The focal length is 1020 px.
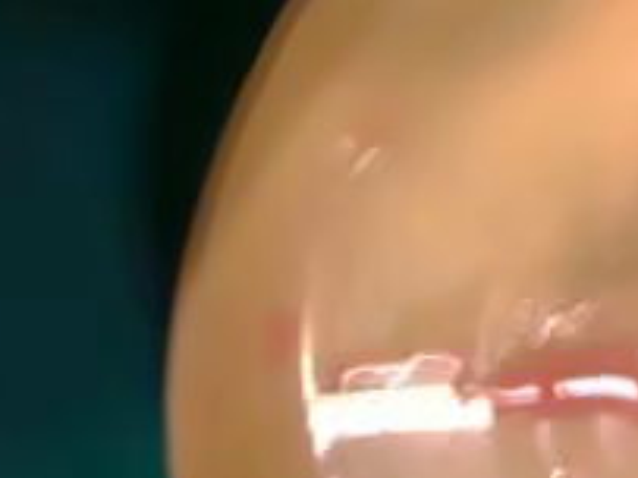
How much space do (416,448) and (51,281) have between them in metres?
0.049

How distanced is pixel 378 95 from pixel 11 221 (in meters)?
0.045

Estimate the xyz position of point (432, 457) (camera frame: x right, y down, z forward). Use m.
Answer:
(0.013, 0.026, 0.129)

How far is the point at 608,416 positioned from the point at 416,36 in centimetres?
5.3

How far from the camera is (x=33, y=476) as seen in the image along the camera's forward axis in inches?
5.29

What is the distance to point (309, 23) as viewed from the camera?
0.106 meters

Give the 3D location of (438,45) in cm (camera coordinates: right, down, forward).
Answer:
(1.2, -2.0, 10.7)

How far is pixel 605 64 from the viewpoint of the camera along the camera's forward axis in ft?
0.361

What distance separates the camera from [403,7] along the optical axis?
106 millimetres

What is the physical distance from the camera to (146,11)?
107 millimetres

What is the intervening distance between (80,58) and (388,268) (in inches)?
1.65

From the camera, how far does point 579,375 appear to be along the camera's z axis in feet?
0.412

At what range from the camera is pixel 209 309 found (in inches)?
4.66

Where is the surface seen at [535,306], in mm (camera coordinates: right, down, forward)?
(24, 8, 122)

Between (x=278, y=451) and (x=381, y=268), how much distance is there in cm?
2.7

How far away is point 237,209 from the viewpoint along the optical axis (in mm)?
114

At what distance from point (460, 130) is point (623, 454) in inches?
1.86

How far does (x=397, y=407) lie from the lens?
0.126 meters
